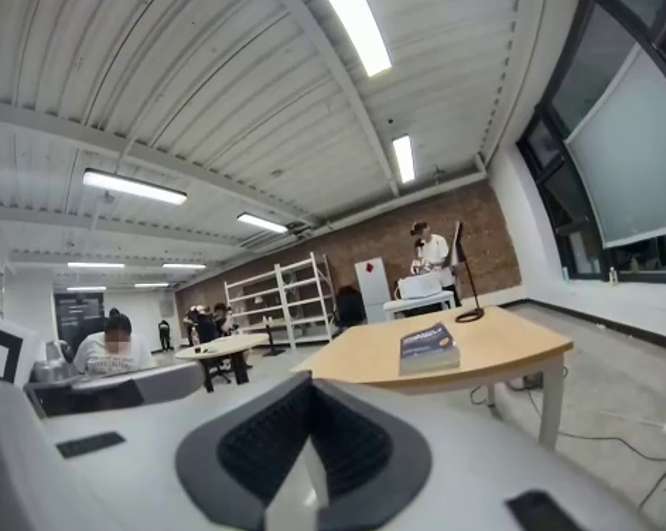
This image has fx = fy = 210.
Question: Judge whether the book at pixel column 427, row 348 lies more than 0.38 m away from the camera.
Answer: yes

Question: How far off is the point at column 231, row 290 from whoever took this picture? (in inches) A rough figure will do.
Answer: 222 in

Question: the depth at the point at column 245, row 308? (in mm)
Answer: 5392 mm

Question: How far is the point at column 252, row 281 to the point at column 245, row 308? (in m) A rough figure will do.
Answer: 0.79 m

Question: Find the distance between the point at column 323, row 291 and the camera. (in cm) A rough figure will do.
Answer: 499 cm

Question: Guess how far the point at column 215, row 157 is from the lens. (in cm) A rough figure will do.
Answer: 215 cm

